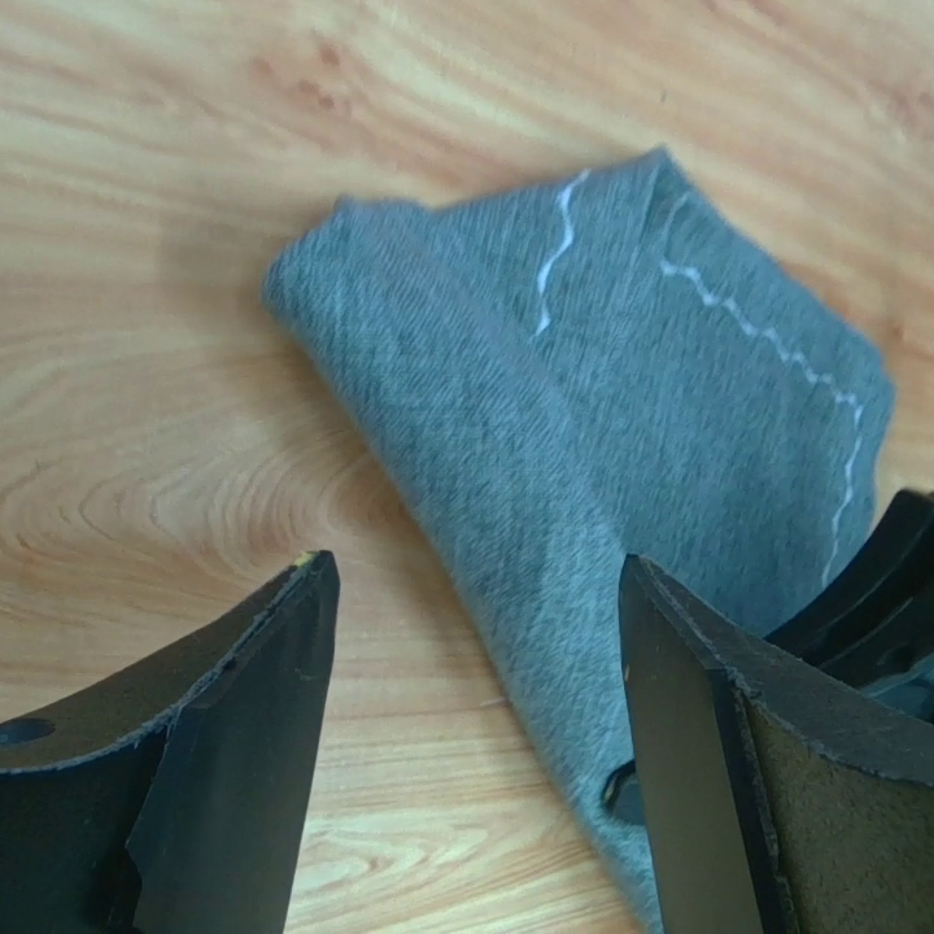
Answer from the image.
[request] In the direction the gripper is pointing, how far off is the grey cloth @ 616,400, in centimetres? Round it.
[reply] About 10 cm along the axis.
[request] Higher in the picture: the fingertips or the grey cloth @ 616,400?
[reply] In the picture, the grey cloth @ 616,400 appears higher than the fingertips.
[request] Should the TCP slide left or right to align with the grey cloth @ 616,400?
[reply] Right for the grey cloth @ 616,400.
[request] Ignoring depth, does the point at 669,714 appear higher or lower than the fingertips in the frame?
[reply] In the frame, the point at 669,714 appears lower than the fingertips.
